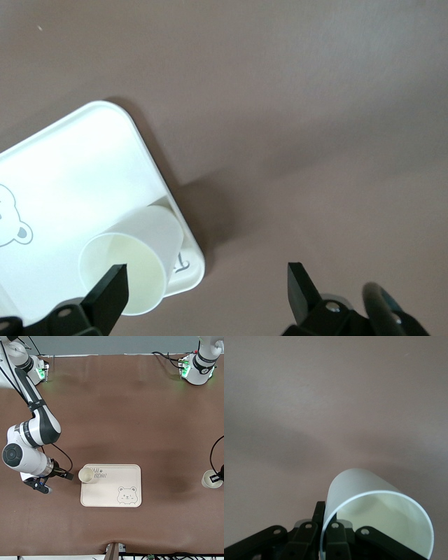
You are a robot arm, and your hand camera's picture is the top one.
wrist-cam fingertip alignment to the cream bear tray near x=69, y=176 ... Left by 15.4 centimeters, then up by 3.8 centimeters
